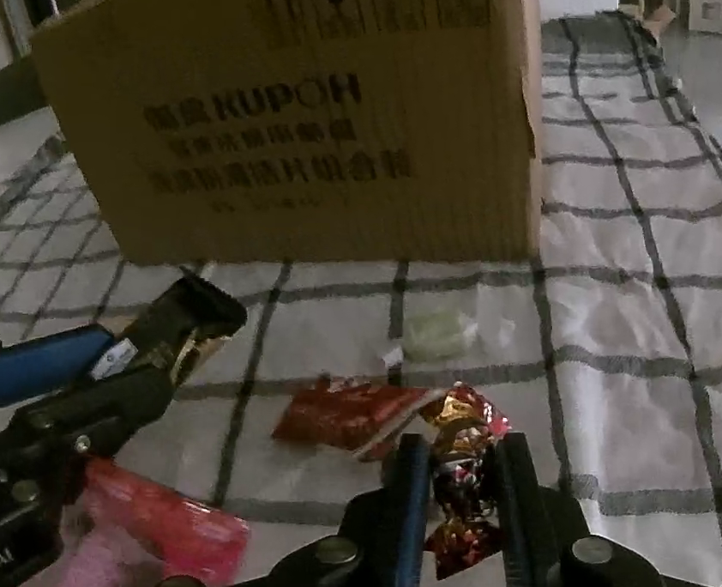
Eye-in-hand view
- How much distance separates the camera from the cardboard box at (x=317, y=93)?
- 190 mm.
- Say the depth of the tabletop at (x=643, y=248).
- 213 mm.
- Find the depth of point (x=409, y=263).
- 243 mm.
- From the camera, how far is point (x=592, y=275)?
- 208 mm.
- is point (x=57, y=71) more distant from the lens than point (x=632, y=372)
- Yes.
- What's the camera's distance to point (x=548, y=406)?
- 165 mm.
